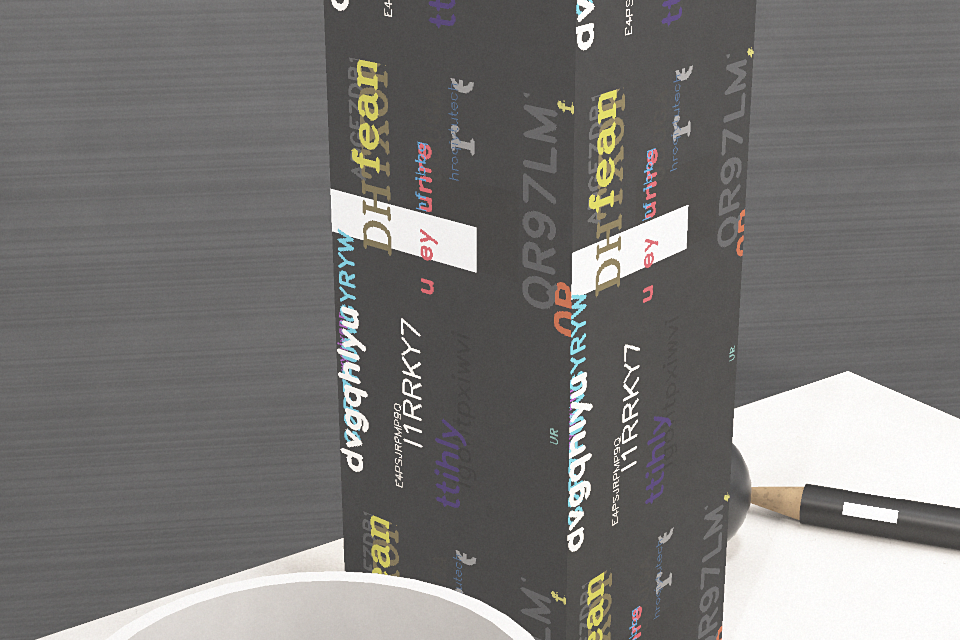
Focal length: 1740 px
depth from camera for pixel [727, 211]
Roughly is fine. Spell it out. Sixteen inches
Looking at this photo, what's the depth of pixel [742, 517]? Roughly is fine. Spell it out. Twenty inches
How long would a straight line from pixel [727, 211] to pixel [321, 55] be? Roughly is fine. Spell it out. Fifteen inches
Check whether pixel [564, 386] lies at a greater depth than pixel [332, 327]. Write 1 for yes and 0 for no. 0
Say which is nearer to the lens: pixel [400, 553] or pixel [321, 55]. Pixel [400, 553]
